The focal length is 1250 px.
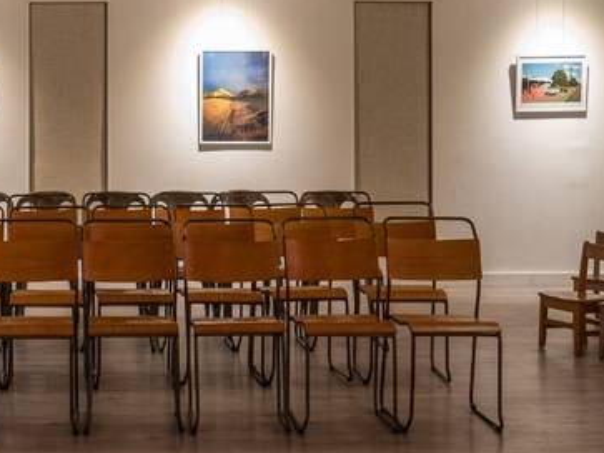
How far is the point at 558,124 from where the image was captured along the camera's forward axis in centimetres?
1303

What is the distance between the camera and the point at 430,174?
42.2 ft

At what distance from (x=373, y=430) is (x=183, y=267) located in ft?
5.26

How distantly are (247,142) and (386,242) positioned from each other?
5684 mm

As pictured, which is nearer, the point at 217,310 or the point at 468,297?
the point at 217,310

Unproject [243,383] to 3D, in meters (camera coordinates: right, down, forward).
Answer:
(-0.35, 0.95, 7.52)

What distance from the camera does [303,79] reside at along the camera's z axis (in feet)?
41.5

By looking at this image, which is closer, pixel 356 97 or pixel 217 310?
pixel 217 310

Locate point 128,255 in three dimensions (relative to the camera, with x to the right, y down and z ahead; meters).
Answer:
(-0.92, 0.16, 6.59)

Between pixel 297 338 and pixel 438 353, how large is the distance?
109 cm

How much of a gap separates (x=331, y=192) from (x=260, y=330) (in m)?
4.82

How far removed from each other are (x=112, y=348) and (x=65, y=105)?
419 cm

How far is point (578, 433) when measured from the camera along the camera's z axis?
6410 millimetres

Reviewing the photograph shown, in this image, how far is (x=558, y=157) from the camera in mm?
13032

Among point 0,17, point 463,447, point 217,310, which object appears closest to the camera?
point 463,447

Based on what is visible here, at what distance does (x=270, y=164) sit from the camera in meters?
12.7

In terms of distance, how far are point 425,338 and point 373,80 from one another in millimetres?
3910

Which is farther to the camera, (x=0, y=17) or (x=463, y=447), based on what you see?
(x=0, y=17)

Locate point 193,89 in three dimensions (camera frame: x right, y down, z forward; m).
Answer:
(-1.09, -1.38, 12.50)

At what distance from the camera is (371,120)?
41.9 ft

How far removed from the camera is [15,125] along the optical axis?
12.4 meters

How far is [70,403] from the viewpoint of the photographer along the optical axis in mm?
6384

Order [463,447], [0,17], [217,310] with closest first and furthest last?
[463,447] < [217,310] < [0,17]
